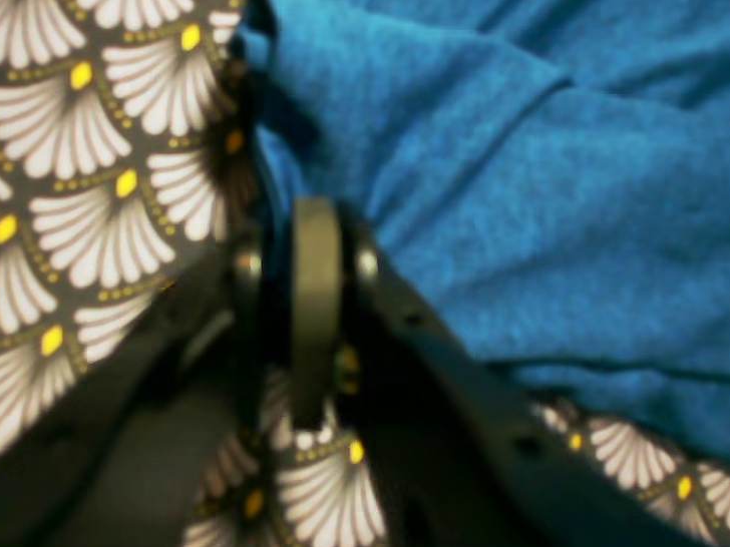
- closer to camera: the blue knit at 399,102 or point 715,303?
A. point 715,303
B. the blue knit at 399,102
- B
- Depth to point 219,498, please.
A. 0.079 metres
B. 0.124 metres
- B
- Would you say point 614,177 sits under 0.1 metres away from the camera?
A. Yes
B. No
- B
- Which is the more faraway one, point 411,484 or point 220,169?
A. point 411,484
B. point 220,169
- B
- does the camera sit more than 0.11 metres from point 451,232
A. No
B. Yes
- B
